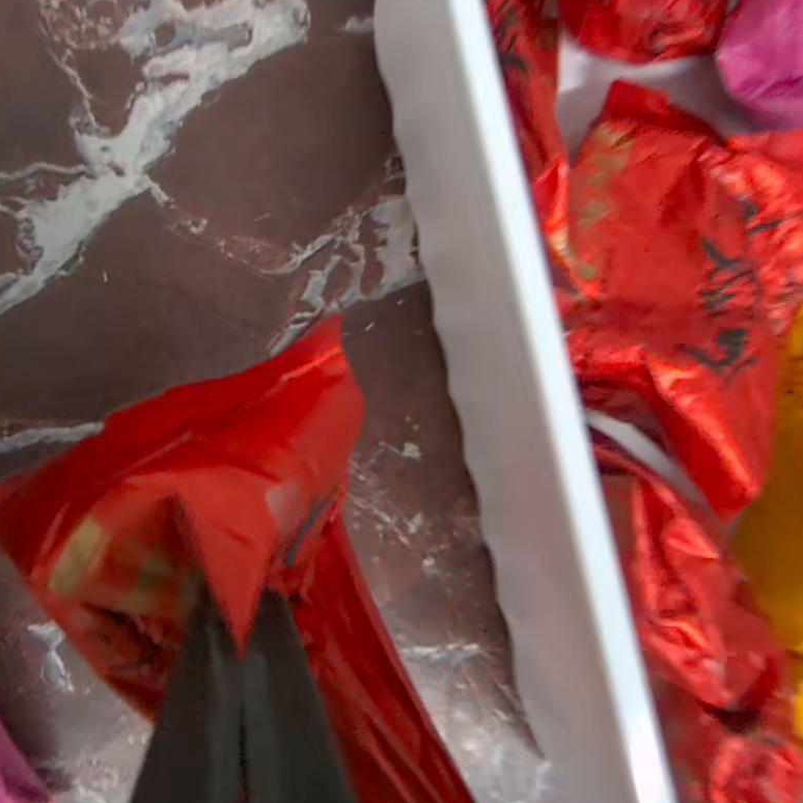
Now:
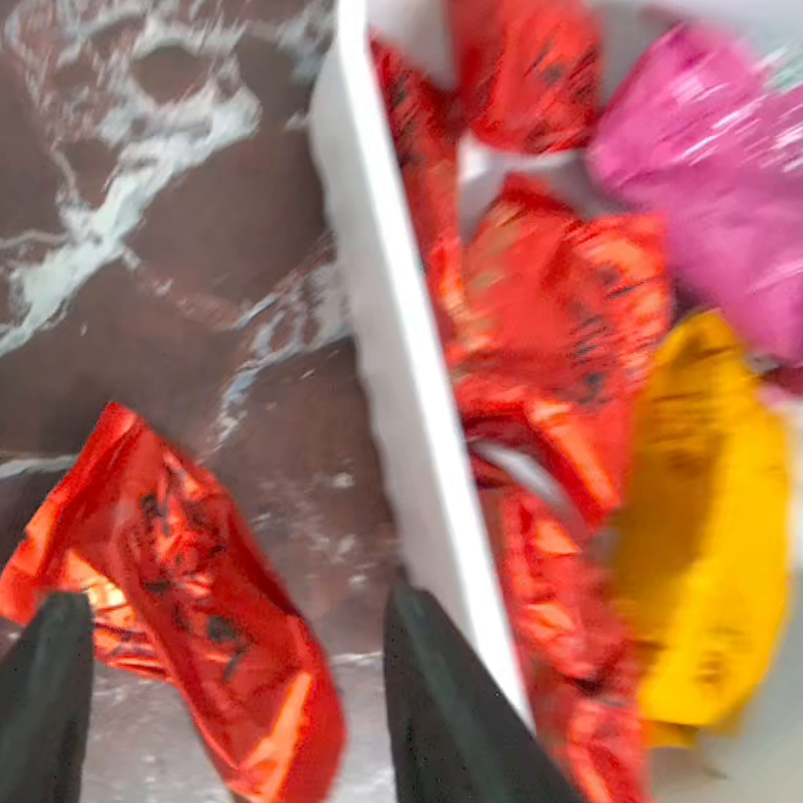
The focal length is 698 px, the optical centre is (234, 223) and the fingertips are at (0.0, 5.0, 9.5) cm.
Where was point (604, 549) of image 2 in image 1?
[728, 536]
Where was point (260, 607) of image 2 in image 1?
[324, 611]
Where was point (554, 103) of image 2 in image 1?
out of view
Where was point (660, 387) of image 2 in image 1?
out of view
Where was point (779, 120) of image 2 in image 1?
out of view
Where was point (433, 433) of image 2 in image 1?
[551, 409]
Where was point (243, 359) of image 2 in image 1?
[293, 310]
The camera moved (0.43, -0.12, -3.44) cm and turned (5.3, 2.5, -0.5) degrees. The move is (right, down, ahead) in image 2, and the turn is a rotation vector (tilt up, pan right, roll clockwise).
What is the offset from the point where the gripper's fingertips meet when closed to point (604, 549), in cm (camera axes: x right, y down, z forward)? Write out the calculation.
In image 1: (728, 536)
Lens distortion: small
With the camera's turn undone = (728, 536) rotated by (-5.3, -2.5, 0.5) degrees = (702, 611)
Shift in x = 702 - 604 = 98 px
Pixels from centre = 702 - 234 = 468 px
Depth = (focal length · move right - pixels from centre · move ahead) / shift = (698 · 0.43 - 468 · (-3.44)) / 98 = (300.14 - (-1609.92)) / 98 = 1910.06 / 98 = 19.5 cm
Right of the camera ≈ 10.3 cm
Down from the camera ≈ 8.5 cm
From the fingertips = (right, down, depth) - fingertips = (10.3, 8.5, 19.5) - (0.0, 5.0, 9.5) = (10.3, 3.5, 10.0) cm
Would closing now pinch that exact spot? no
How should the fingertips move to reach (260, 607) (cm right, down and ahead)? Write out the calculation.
In image 1: (324, 611)
Lens distortion: small
With the camera's turn undone = (324, 611) rotated by (-5.3, -2.5, 0.5) degrees = (294, 699)
Shift in y = 699 - 607 = 92 px
Pixels from centre = 699 - 223 = 476 px
Depth = (focal length · move down - pixels from centre · move ahead) / shift = (698 · (-0.12) - 476 · (-3.44)) / 92 = (-83.76 - (-1637.44)) / 92 = 1553.68 / 92 = 16.9 cm
Right of the camera ≈ 0.6 cm
Down from the camera ≈ 8.7 cm
From the fingertips = (right, down, depth) - fingertips = (0.6, 8.7, 16.9) - (0.0, 5.0, 9.5) = (0.6, 3.7, 7.4) cm
Would closing now pinch that exact spot? no
